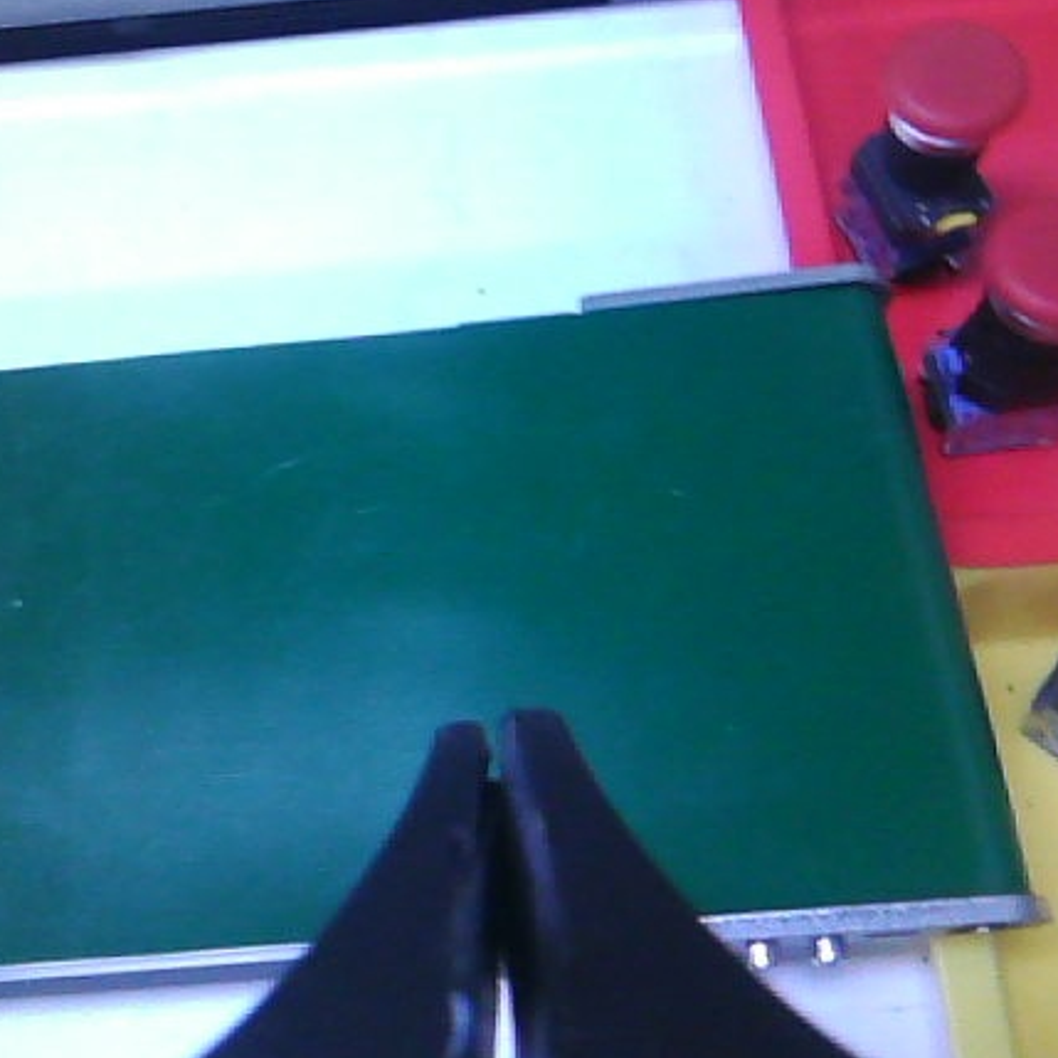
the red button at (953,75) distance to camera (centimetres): 33
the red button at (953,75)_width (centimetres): 4
